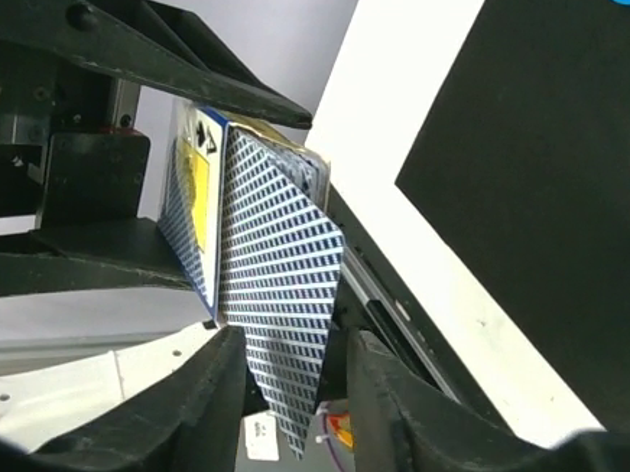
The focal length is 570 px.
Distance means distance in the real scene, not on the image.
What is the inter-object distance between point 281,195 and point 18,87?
118mm

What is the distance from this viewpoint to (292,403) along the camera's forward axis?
0.137 metres

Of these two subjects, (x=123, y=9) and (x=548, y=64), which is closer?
(x=123, y=9)

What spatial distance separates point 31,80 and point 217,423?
0.156m

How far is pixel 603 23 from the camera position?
1.143 feet

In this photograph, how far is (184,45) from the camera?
21.2 cm

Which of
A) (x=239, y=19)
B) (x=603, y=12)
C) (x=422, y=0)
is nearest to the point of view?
(x=603, y=12)

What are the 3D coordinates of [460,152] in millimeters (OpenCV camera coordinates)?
(112, -64, 447)

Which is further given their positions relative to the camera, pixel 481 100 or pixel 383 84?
pixel 383 84

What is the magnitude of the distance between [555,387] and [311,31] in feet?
1.450

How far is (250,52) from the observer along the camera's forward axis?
61.7cm

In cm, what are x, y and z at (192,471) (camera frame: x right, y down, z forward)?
(-1.7, 3.2, 7.5)

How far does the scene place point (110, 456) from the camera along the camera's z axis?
0.206 ft

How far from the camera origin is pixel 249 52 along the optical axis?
0.616 m

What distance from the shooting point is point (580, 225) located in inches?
13.94

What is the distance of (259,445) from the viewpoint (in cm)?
71.5

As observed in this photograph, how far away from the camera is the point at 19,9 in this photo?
172 millimetres

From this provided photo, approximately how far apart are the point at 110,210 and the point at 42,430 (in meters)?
0.211

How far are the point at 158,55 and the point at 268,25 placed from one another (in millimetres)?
443

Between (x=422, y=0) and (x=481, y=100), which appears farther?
(x=422, y=0)

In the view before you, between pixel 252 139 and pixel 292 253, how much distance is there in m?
0.041

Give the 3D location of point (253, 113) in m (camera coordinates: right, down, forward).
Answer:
(-0.021, -0.042, 0.198)

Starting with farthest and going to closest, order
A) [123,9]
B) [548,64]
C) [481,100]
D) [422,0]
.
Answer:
1. [422,0]
2. [481,100]
3. [548,64]
4. [123,9]
